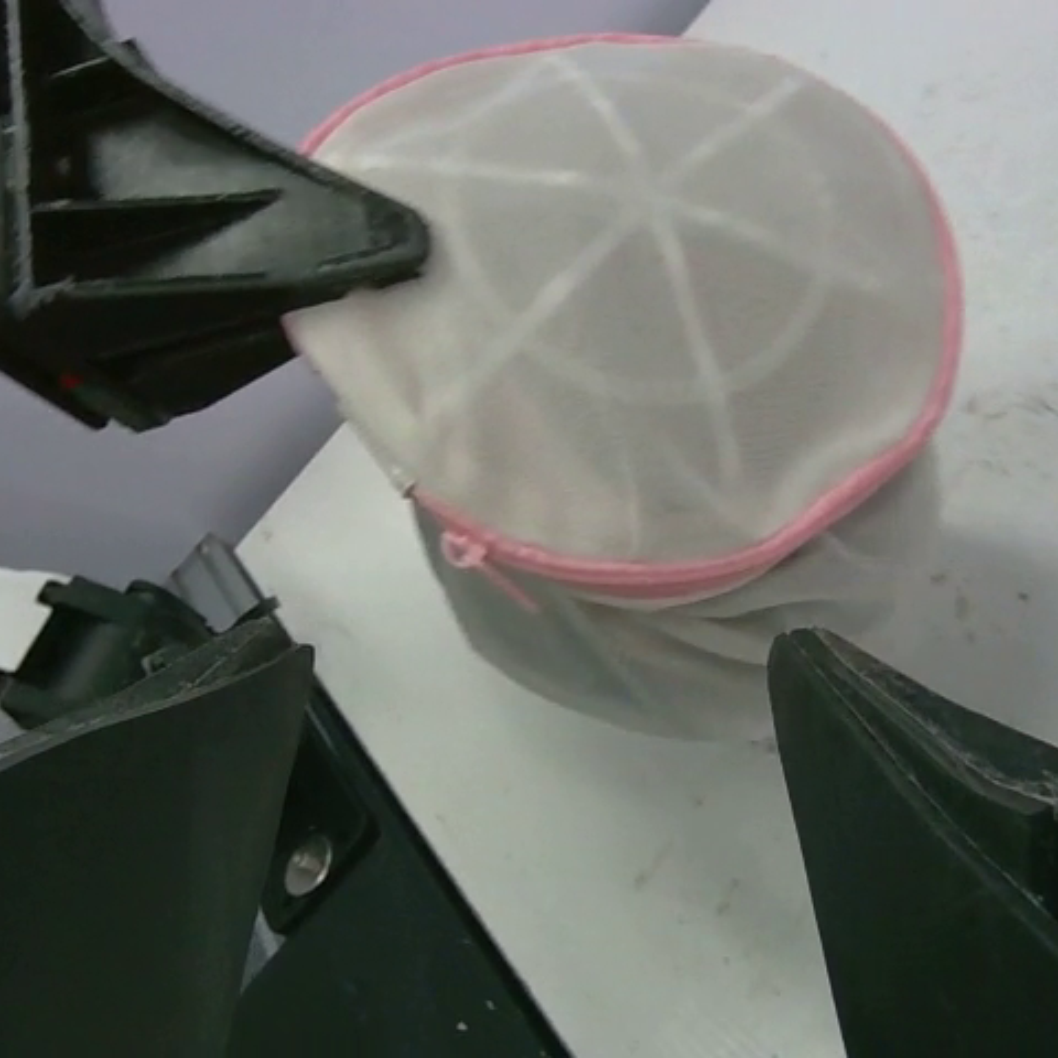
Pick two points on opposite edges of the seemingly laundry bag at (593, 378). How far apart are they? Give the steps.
Real size ≈ 14.6 cm
Edge pixels: (297, 349), (942, 414)
Size in the image = √((942 - 297)² + (414 - 349)²) = 648 px
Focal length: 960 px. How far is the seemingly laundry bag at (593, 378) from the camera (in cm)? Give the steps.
Depth = focal length × real size / size in the image = 960 × 14.6 / 648 = 21.6 cm
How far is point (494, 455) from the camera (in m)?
0.20
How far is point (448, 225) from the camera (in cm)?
20.1
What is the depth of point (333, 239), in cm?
19.7
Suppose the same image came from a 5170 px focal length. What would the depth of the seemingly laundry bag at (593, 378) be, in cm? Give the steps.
Depth = focal length × real size / size in the image = 5170 × 14.6 / 648 = 116.5 cm
